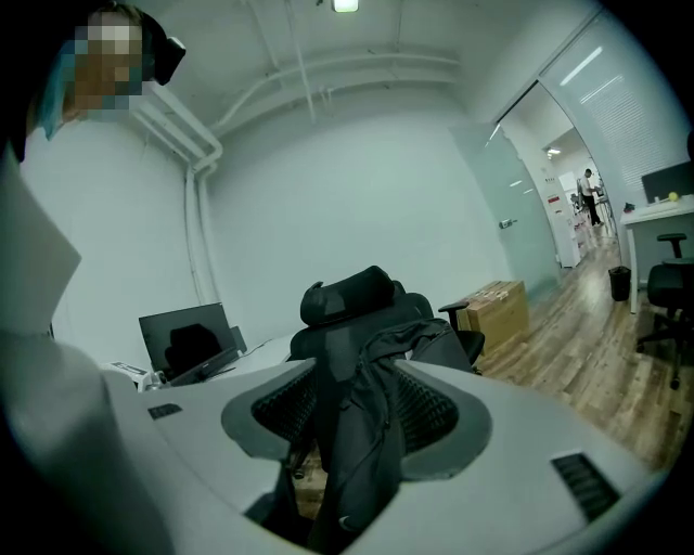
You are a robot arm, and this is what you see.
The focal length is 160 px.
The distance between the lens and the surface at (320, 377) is 0.52 metres.
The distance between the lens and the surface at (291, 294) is 1.61 metres.
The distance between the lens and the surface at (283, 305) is 1.60 metres.
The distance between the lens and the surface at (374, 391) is 0.42 metres.
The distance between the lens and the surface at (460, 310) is 1.46 metres.
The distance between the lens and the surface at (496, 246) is 1.62 metres.
